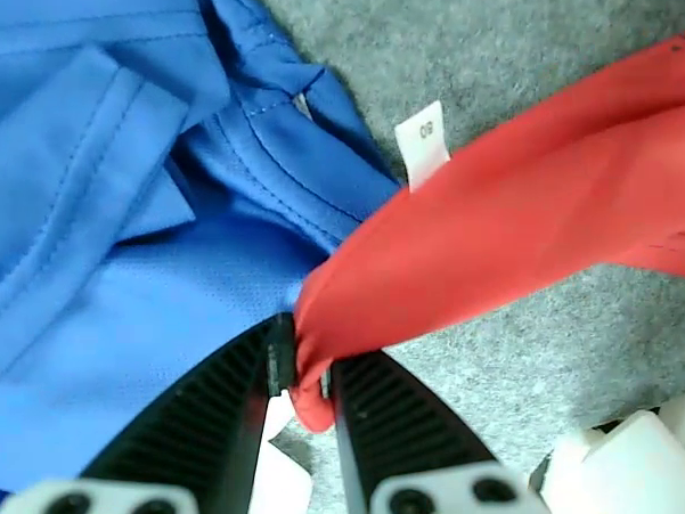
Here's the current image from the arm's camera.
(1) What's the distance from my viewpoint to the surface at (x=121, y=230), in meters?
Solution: 0.132 meters
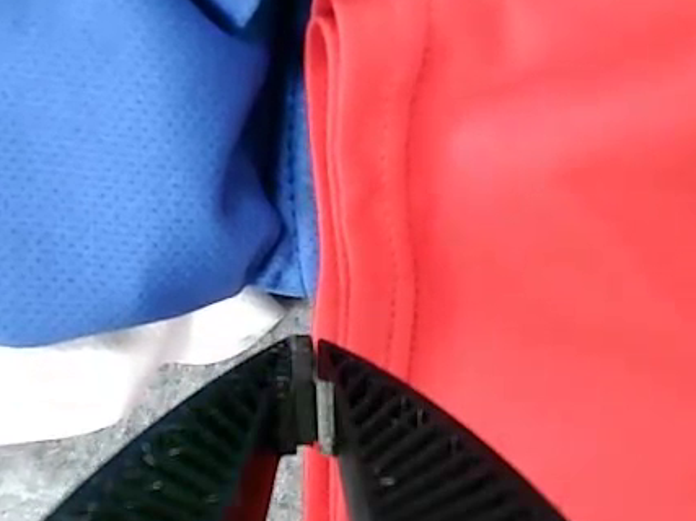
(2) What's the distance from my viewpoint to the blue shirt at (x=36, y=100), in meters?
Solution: 0.102 meters
